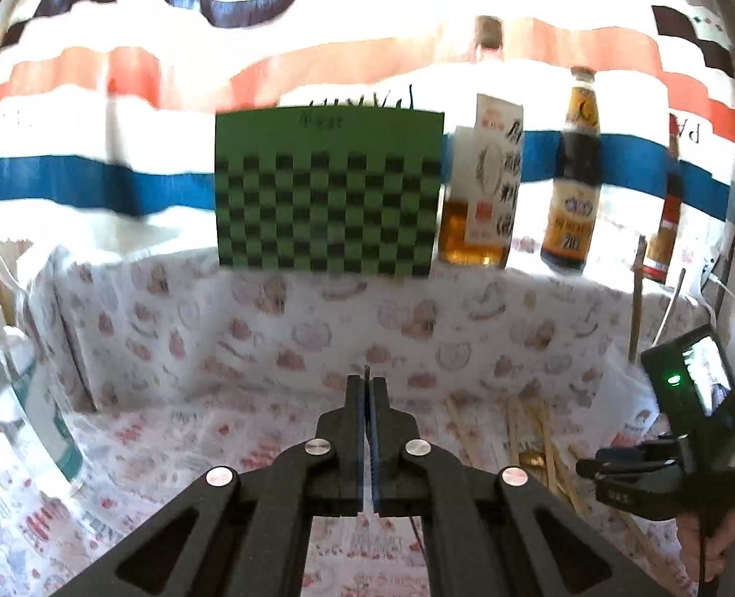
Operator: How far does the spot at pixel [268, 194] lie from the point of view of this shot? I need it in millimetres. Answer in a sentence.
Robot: The z-distance from the camera to the spot at pixel [268, 194] is 217 mm.
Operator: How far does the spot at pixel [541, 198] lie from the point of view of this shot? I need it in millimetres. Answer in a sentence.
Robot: The z-distance from the camera to the spot at pixel [541, 198] is 307 mm.
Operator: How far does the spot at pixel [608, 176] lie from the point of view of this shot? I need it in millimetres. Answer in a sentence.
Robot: The z-distance from the camera to the spot at pixel [608, 176] is 257 mm.
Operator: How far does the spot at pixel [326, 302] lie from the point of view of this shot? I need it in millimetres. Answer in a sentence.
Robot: The z-distance from the camera to the spot at pixel [326, 302] is 268 mm.
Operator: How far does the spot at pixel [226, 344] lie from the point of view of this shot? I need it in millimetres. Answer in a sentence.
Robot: The z-distance from the camera to the spot at pixel [226, 344] is 285 mm.
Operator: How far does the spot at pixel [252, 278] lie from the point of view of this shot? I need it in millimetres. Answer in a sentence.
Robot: The z-distance from the camera to the spot at pixel [252, 278] is 262 mm.
